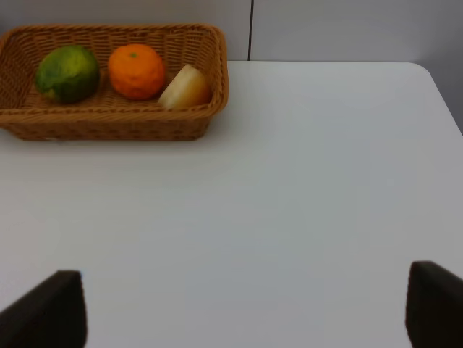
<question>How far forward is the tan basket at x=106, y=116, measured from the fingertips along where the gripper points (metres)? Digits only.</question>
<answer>0.366</answer>
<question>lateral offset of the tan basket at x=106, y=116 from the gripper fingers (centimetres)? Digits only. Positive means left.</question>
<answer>13.8</answer>
